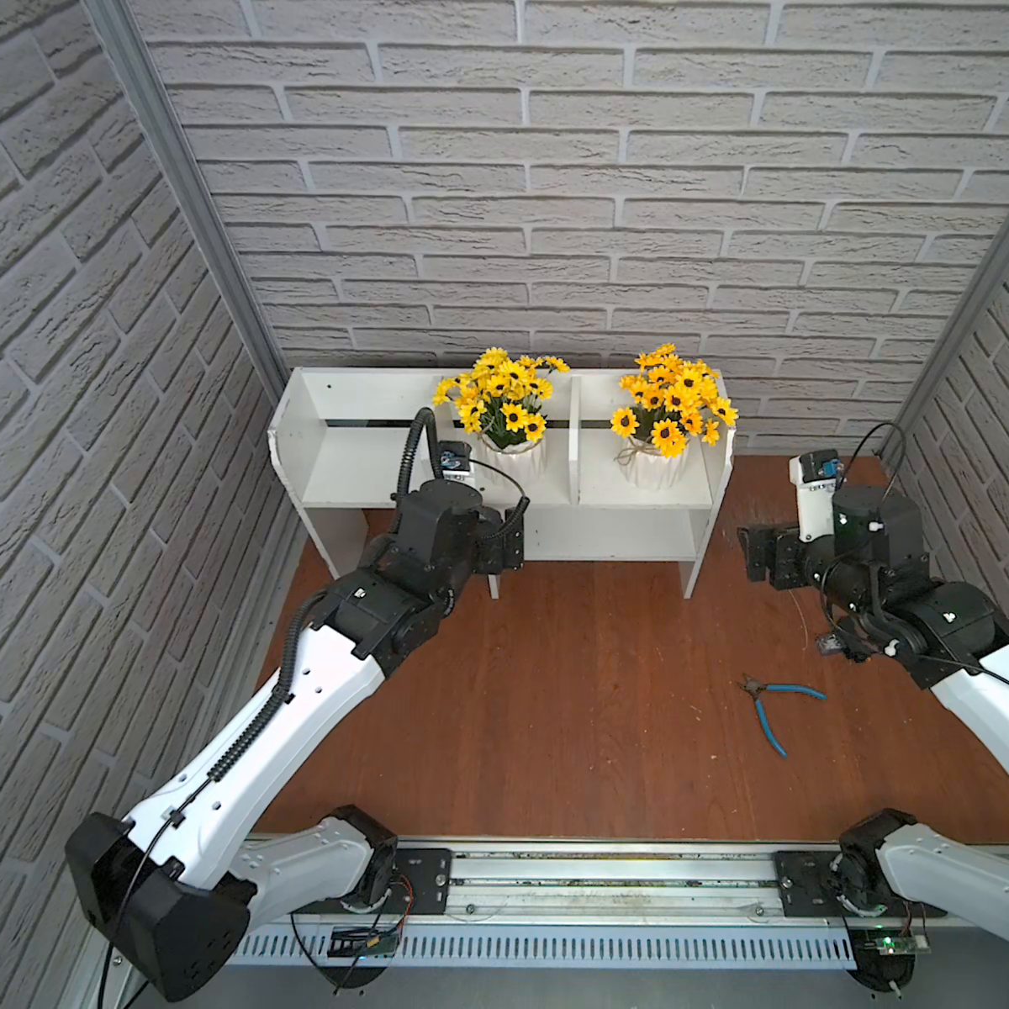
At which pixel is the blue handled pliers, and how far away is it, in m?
(757, 690), 0.917 m
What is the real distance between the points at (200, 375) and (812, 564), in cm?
88.9
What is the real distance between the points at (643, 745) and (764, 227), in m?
0.793
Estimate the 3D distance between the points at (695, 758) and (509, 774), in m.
0.263
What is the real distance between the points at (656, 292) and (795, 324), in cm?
25.7
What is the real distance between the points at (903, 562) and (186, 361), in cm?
94.9
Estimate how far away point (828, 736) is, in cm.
88.0
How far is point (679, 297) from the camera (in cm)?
102.1
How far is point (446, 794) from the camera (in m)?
0.828
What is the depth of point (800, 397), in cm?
117.6
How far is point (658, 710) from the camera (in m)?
0.906
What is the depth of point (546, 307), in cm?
103.8
